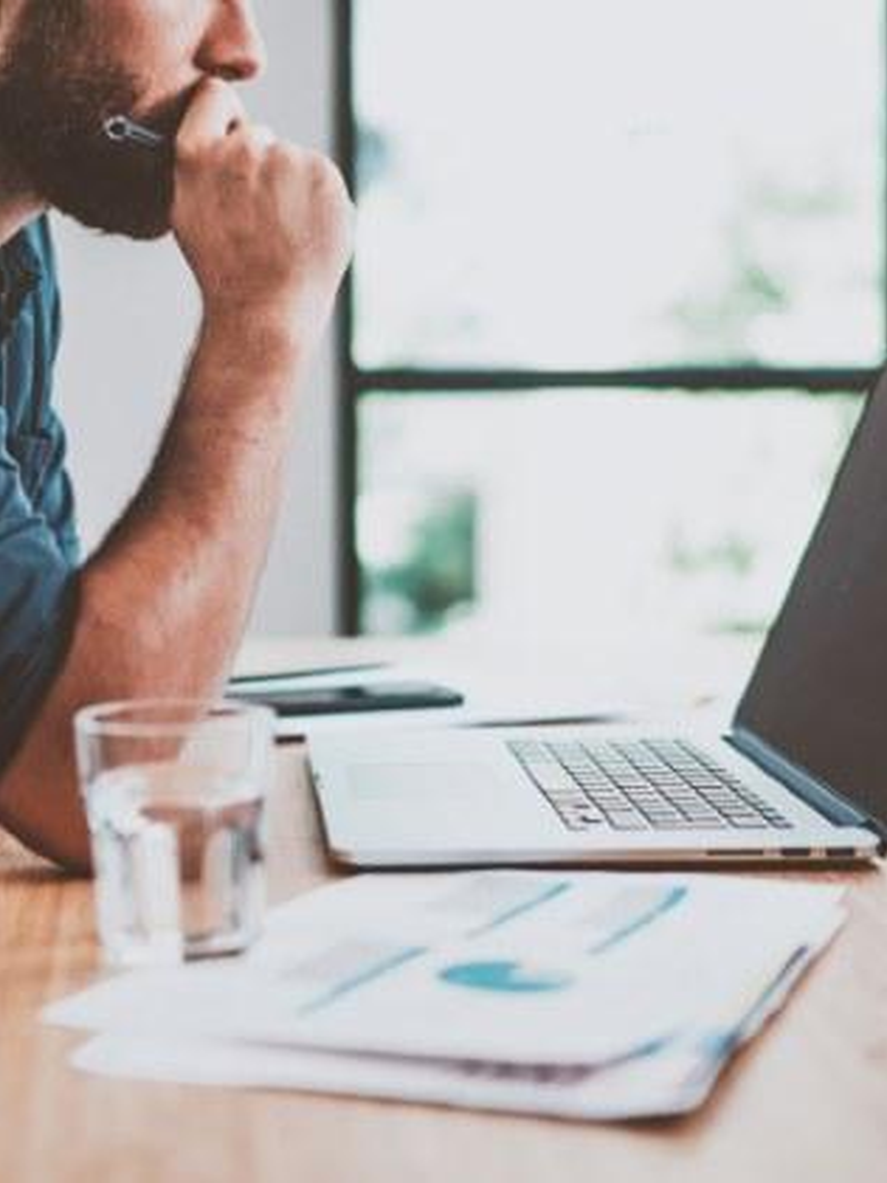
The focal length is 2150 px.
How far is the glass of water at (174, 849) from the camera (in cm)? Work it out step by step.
Opposite edges: (167, 701), (167, 964)
Real size parallel to the image plane ≈ 10.5 cm
Size in pixels = 964 − 701 = 263 px
Distance = focal length × real size ÷ size in pixels = 2150 × 10.5 ÷ 263 = 85.8 cm
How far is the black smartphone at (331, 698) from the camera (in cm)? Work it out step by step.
Opposite edges: (233, 700), (453, 689)
Real size parallel to the image plane ≈ 16.4 cm
Size in pixels = √((453 − 233)² + (700 − 689)²) = 220 px
Distance = focal length × real size ÷ size in pixels = 2150 × 16.4 ÷ 220 = 160.3 cm
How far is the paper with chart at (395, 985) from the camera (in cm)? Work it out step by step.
Opposite edges: (56, 1005), (769, 1000)
Real size parallel to the image plane ≈ 25.6 cm
Size in pixels = √((769 − 56)² + (1005 − 1000)²) = 713 px
Distance = focal length × real size ÷ size in pixels = 2150 × 25.6 ÷ 713 = 77.2 cm
